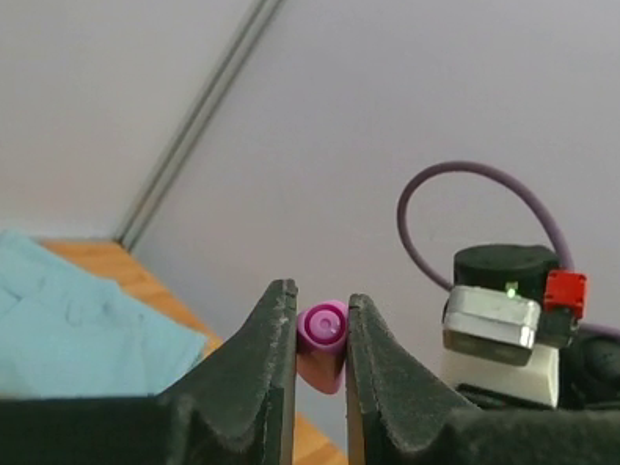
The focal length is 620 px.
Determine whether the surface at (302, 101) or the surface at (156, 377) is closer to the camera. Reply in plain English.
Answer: From the camera's viewpoint, the closer of the surface at (302, 101) and the surface at (156, 377) is the surface at (156, 377).
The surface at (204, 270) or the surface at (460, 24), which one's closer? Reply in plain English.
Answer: Of the surface at (460, 24) and the surface at (204, 270), the shallower in depth is the surface at (460, 24).
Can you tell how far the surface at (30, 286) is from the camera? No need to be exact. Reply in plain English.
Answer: The distance between the camera and the surface at (30, 286) comes out to 0.66 m.
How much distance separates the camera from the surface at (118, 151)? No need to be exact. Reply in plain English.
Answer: In this image, the depth of the surface at (118, 151) is roughly 0.89 m.
